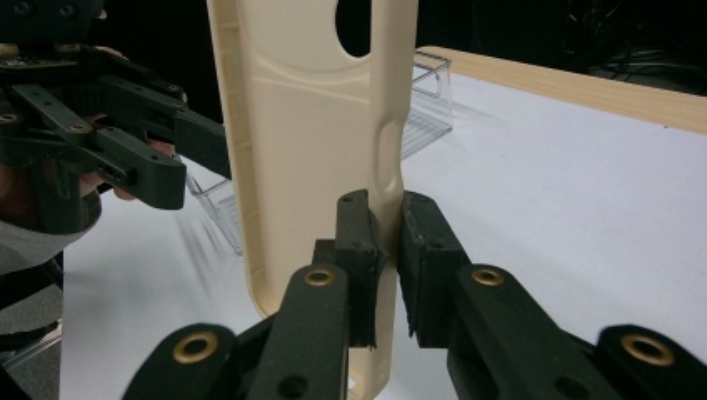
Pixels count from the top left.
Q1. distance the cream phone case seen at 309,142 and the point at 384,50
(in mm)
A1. ~42 millimetres

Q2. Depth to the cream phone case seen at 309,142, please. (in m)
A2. Around 0.103 metres.

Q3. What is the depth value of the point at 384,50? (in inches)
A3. 2.6 inches or so.

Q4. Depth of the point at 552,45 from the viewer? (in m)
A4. It's about 1.420 metres away.

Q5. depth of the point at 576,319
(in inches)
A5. The camera is 8.1 inches from the point at 576,319.

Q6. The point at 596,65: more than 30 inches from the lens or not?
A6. yes

